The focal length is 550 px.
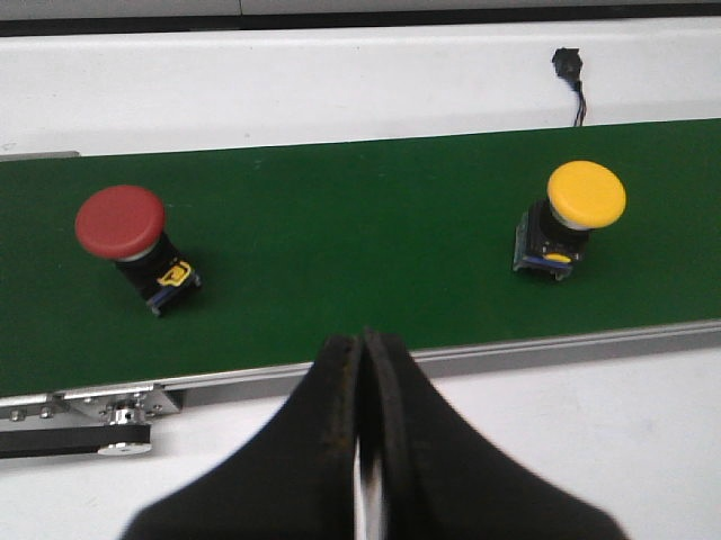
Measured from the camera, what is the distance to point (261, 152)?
1.176 feet

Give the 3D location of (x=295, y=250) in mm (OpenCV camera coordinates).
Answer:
(-39, 3, 330)

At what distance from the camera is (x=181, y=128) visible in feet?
1.458

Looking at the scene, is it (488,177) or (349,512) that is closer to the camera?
(349,512)

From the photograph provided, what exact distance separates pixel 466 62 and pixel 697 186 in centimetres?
22.4

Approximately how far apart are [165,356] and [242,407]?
0.080 metres

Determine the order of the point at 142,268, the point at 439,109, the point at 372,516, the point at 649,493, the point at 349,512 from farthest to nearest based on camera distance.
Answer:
the point at 439,109 > the point at 649,493 > the point at 142,268 > the point at 372,516 > the point at 349,512

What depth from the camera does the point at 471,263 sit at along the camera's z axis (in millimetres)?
334

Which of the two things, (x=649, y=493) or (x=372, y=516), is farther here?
(x=649, y=493)

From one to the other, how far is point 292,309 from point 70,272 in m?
0.127

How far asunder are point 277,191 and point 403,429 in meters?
0.281

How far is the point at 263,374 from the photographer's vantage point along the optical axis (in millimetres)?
303

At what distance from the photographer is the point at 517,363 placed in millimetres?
383

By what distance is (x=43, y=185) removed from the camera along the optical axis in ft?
1.105

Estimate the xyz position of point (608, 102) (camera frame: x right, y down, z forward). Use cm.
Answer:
(21.9, -12.6, 49.4)

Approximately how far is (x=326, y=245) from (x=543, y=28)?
0.345 metres

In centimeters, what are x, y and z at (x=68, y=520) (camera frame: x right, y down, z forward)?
(-16.8, 15.8, 31.9)

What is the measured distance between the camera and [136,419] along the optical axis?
30.8cm

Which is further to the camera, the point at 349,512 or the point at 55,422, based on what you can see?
the point at 55,422

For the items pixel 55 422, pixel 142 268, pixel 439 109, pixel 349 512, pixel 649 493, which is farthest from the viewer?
pixel 439 109

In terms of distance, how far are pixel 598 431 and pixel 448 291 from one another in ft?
0.481

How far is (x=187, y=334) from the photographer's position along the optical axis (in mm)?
303

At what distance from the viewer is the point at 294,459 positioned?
70 millimetres
